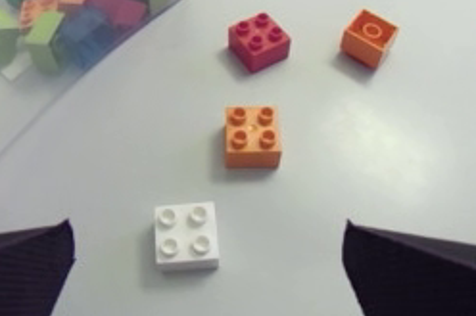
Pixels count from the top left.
To grasp the white duplo brick, the gripper must open about 3.2 centimeters.
